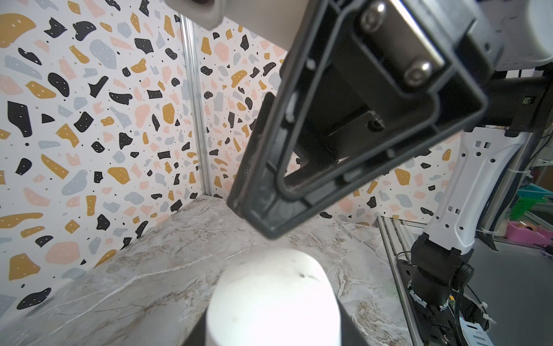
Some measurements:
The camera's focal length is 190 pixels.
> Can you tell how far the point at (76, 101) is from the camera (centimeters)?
44.1
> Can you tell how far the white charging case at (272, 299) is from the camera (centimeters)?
6.3
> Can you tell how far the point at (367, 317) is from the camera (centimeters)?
38.7
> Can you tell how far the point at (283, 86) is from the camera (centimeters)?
6.2
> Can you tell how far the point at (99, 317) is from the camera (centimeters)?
38.0
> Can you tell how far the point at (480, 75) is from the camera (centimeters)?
6.9
